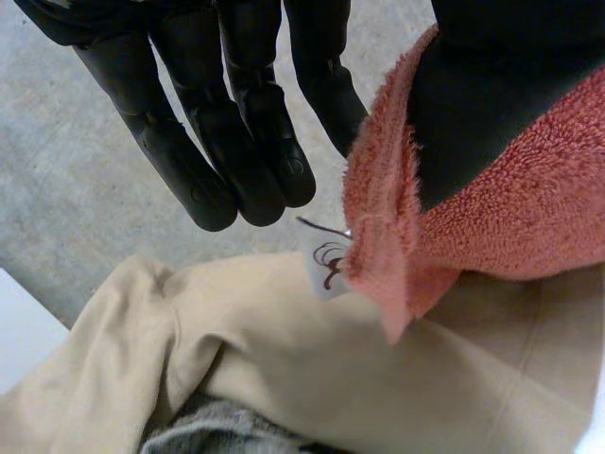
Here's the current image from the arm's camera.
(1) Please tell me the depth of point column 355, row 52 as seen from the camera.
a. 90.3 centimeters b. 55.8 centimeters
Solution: b
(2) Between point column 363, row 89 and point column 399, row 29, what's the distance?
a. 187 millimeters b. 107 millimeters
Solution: b
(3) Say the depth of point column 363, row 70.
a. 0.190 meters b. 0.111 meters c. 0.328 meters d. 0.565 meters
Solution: d
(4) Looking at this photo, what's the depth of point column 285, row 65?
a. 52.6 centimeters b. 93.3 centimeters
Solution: a
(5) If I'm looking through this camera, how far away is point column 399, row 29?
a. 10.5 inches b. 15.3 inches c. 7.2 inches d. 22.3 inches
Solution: d
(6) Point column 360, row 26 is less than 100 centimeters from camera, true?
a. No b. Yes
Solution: b
